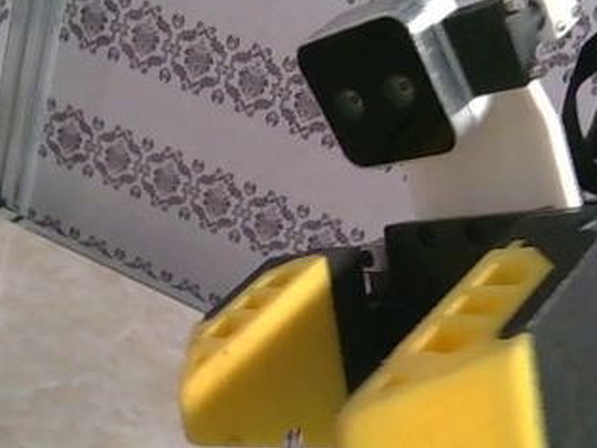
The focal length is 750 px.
From the camera's point of view, which is nearer: pixel (61, 410) or pixel (23, 86)?
Pixel (61, 410).
In this picture, how far from the camera is pixel (25, 143)? Answer in metres.
Around 0.808 m.
Which is more close to camera, pixel (126, 38) or pixel (40, 439)?
Pixel (40, 439).
Give me the range from the camera to pixel (59, 35). Answer in metres.
Around 0.772 m.
What depth would a depth sensor at the camera report for pixel (421, 361)? Answer in metres.
Around 0.143 m.
I'd like to know the distance between pixel (23, 86) and pixel (61, 410). Answer in metres.
Around 0.390 m.
What distance is there between pixel (40, 439) and pixel (59, 35)? Answer in metres.
Around 0.441 m.
